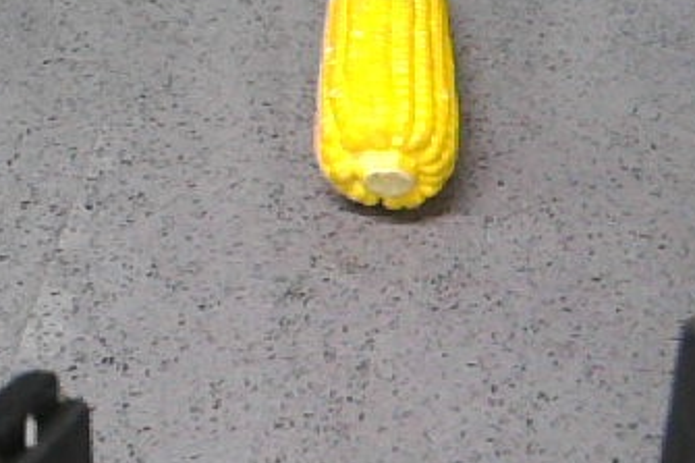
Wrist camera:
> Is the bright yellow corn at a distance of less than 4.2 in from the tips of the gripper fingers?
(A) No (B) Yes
(A) No
